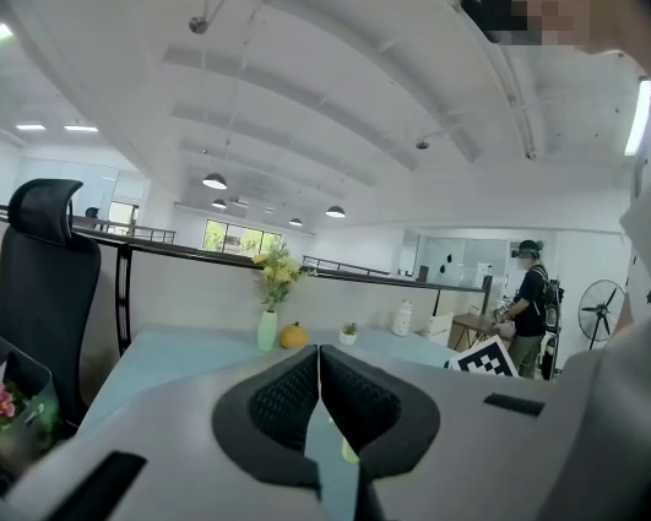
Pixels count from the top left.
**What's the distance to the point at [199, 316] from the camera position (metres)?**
0.52

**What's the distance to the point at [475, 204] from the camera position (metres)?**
2.99

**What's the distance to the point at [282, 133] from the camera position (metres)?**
3.47

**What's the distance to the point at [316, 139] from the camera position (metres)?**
3.62

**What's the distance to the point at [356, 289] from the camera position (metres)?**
0.85

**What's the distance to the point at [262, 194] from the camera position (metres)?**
5.43

